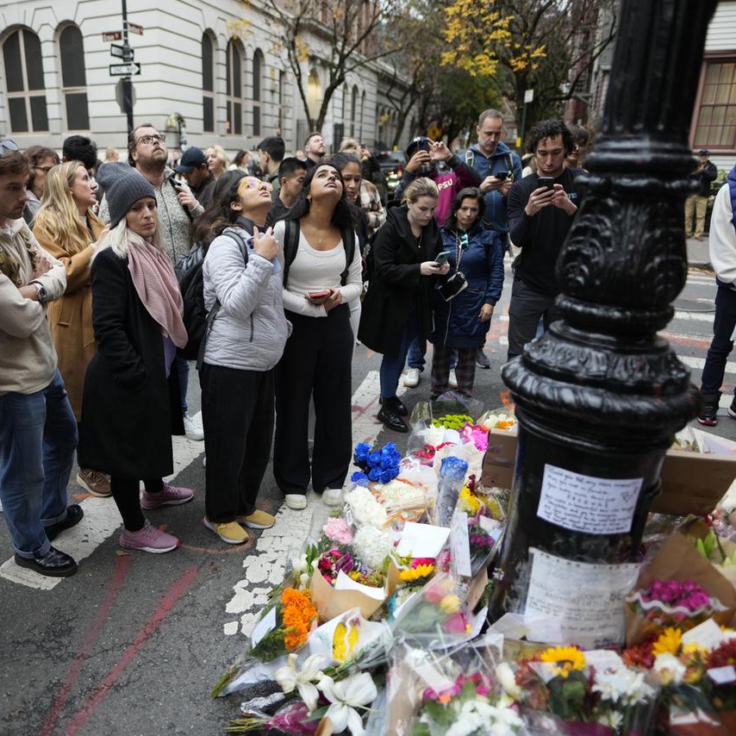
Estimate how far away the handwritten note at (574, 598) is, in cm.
186.1
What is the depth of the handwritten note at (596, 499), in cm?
177.6
